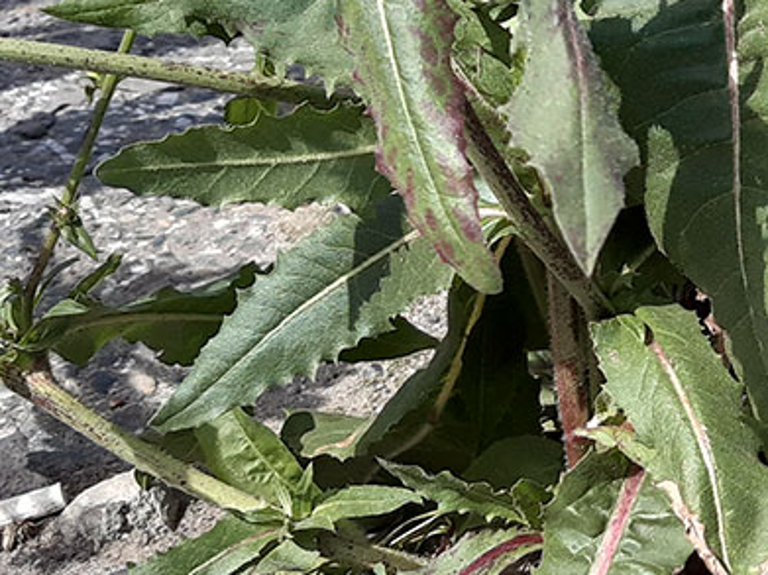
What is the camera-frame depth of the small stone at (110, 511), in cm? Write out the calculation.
Edges: (52, 534), (182, 497)
Actual span parallel to the image plane ~ 3.6 cm
Span in the image = sqrt((182 - 52)**2 + (534 - 497)**2) = 135 px
Focal length ~ 1760 px
Distance from the camera = focal length * actual span / span in the image = 1760 * 3.6 / 135 = 46.9 cm
